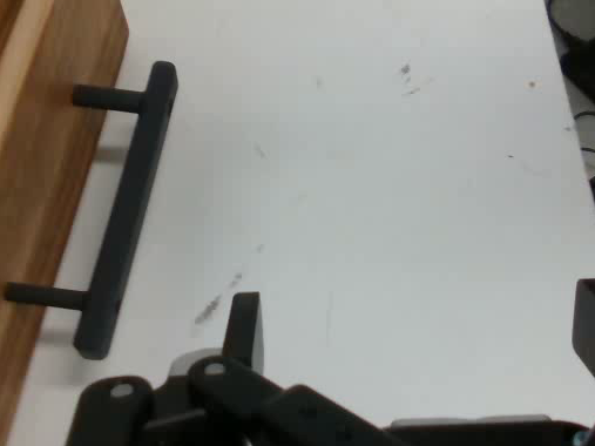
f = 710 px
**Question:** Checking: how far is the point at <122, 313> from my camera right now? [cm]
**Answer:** 41

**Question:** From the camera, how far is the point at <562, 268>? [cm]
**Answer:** 42

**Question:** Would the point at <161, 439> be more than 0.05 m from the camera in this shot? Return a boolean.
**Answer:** True

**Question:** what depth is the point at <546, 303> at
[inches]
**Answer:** 16

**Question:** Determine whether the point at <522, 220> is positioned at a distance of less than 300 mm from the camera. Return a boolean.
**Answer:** False

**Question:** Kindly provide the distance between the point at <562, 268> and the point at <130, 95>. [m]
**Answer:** 0.27

